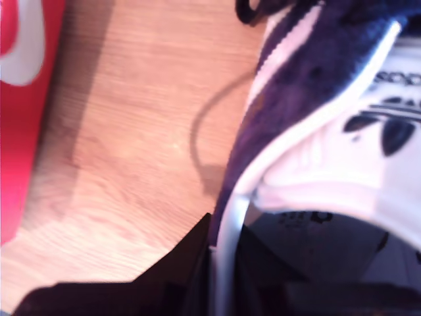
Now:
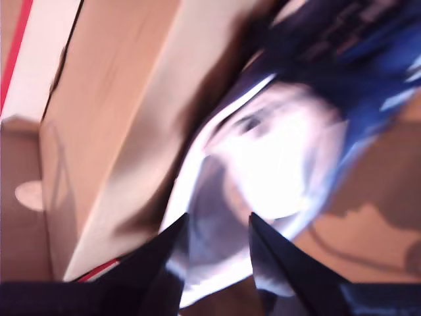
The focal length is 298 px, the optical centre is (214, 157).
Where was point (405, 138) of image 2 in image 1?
out of view
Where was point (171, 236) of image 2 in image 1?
on the gripper
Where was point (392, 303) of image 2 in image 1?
on the gripper
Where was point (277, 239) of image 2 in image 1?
on the gripper
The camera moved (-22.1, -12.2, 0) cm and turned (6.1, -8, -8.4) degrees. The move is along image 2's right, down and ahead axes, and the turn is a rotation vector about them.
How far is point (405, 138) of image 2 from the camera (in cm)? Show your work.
Same point in image 1: out of view, so can't triangulate
Depth by eye ≈ 19.5 cm
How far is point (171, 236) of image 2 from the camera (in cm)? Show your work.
Same point in image 1: it moves with the camera, so can't triangulate
Depth by eye ≈ 10.5 cm
